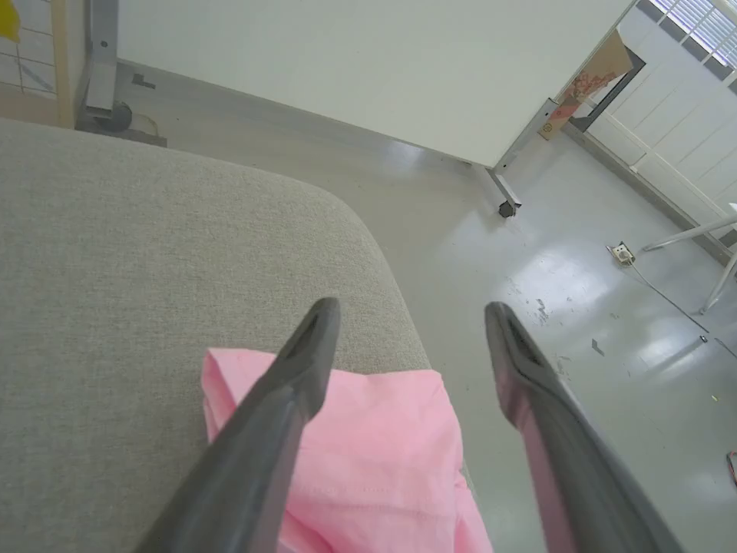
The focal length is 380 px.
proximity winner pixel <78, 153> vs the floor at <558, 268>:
pixel <78, 153>
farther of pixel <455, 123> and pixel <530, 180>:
pixel <530, 180>
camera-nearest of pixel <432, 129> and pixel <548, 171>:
pixel <432, 129>
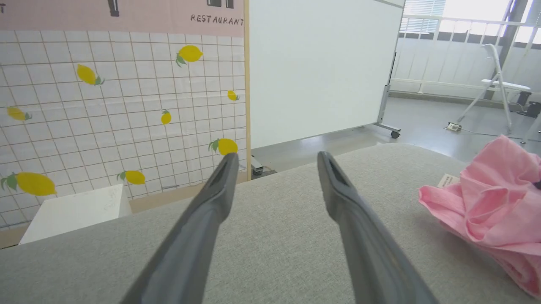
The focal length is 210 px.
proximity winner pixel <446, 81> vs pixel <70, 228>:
pixel <70, 228>
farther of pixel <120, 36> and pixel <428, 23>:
pixel <428, 23>
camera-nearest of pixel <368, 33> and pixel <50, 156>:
pixel <50, 156>
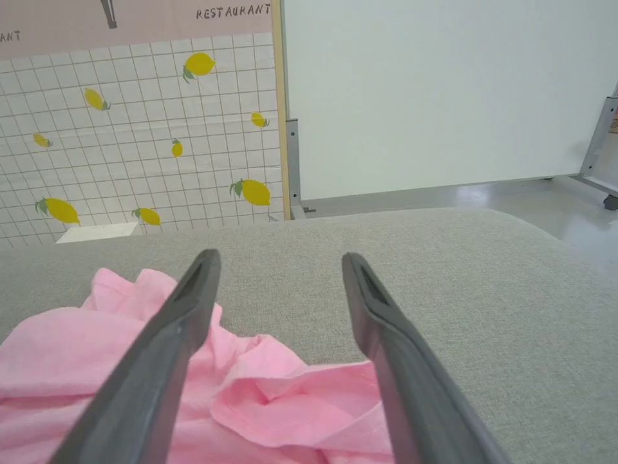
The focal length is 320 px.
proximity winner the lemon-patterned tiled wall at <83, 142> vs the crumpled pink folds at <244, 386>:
the crumpled pink folds
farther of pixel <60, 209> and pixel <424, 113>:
pixel <424, 113>
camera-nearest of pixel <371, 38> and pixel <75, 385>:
pixel <75, 385>
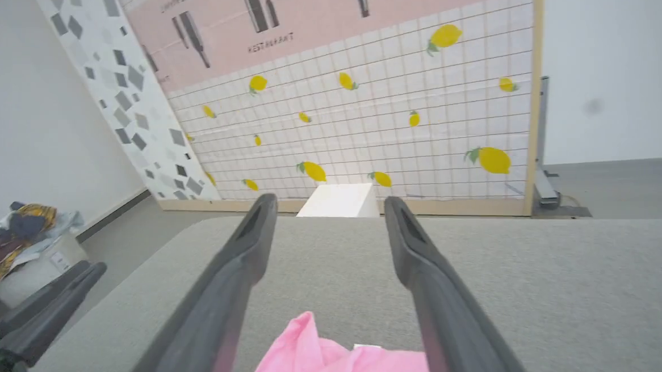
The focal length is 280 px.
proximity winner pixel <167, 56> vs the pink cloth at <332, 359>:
the pink cloth at <332, 359>
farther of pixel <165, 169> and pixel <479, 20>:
pixel <165, 169>
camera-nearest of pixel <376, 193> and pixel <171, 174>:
pixel <376, 193>
